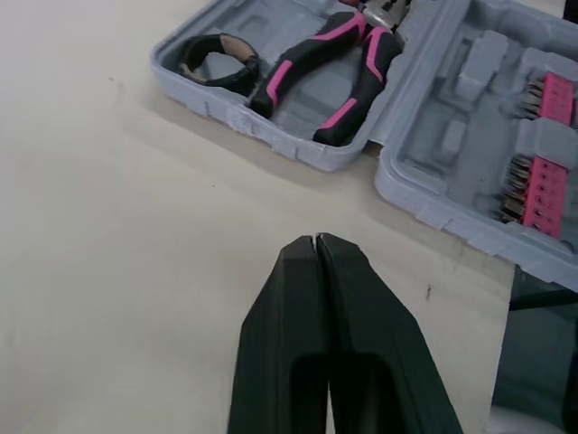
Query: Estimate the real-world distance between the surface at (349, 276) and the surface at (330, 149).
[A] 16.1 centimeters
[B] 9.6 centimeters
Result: [B] 9.6 centimeters
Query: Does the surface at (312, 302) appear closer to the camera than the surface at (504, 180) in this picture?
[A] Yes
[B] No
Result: [A] Yes
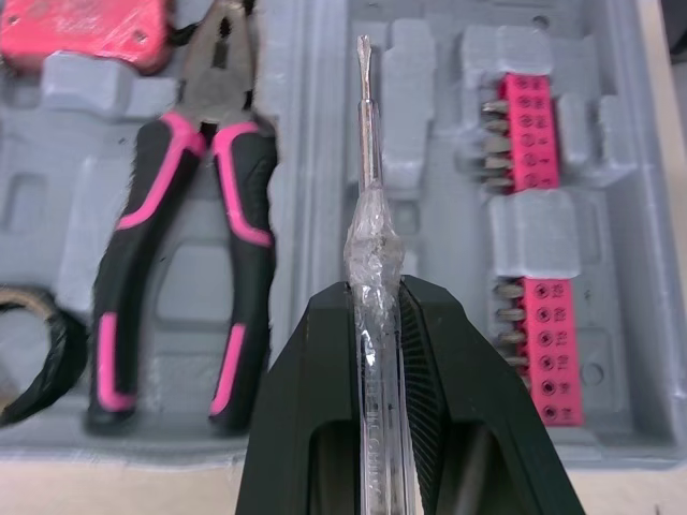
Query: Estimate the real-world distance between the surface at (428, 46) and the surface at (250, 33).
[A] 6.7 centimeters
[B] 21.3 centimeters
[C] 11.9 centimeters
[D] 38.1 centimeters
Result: [A] 6.7 centimeters
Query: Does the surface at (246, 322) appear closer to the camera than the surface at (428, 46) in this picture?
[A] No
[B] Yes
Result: [B] Yes
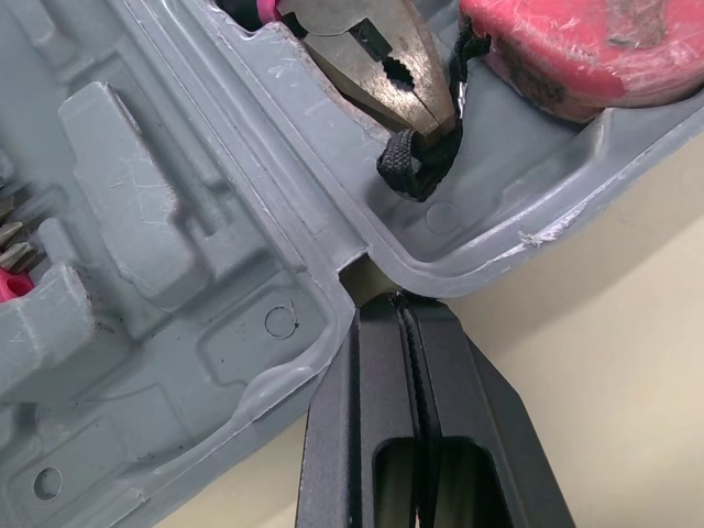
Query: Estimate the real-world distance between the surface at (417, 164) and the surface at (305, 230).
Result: 3.0 centimeters
